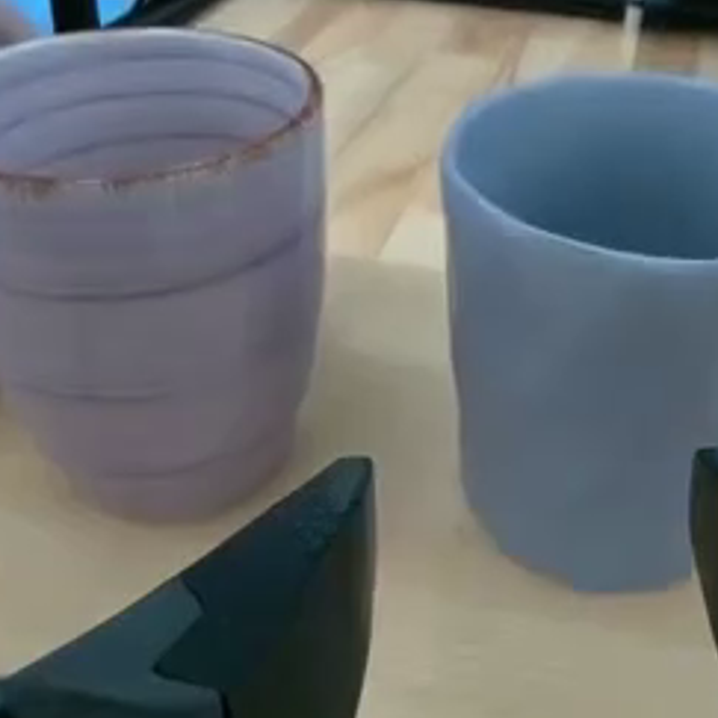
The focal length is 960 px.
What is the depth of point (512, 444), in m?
0.214
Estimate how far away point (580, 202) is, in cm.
24.2
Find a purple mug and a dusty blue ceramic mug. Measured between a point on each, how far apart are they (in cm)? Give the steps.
Purple mug: pixel (113, 146), depth ≈ 24.5 cm
Dusty blue ceramic mug: pixel (657, 205), depth ≈ 24.4 cm
Difference in the image plane ≈ 14.0 cm
Depth difference = 24.5 - 24.4 = 0.1 cm
Straight-line distance = √(difference in the image plane² + depth difference²) = √(14.0² + 0.1²) = 14.0 cm
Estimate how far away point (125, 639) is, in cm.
6.4
